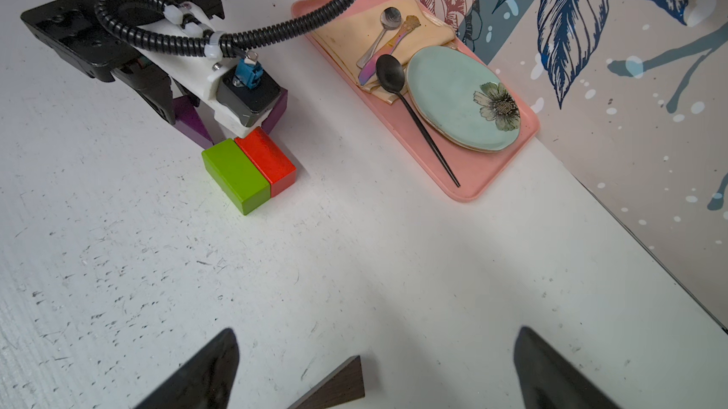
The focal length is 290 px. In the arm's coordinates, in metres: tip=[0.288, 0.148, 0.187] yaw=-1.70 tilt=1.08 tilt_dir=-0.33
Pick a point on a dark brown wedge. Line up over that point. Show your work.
Dark brown wedge: at (329, 391)
Spot straight below the gripper: (304, 363)
Offset right in the image ~ 0.017 m
Offset up in the image ~ -0.017 m
Image right, in the arm's axes = (cos(yaw), sin(yaw)) = (cos(-1.70), sin(-1.70)) = (-0.129, -0.992)
Image up, in the arm's axes = (-sin(yaw), cos(yaw)) = (0.992, -0.129)
Move = offset right * image right + offset up * image up = 0.017 * (-0.129, -0.992) + (-0.017) * (0.992, -0.129) = (-0.019, -0.015) m
Goal = tip + move = (0.288, 0.148) + (-0.019, -0.015) = (0.269, 0.133) m
Length of the move = sqrt((-0.019)**2 + (-0.015)**2) = 0.024 m
Lined up already (within 0.02 m)? 0.024 >= 0.02, so no
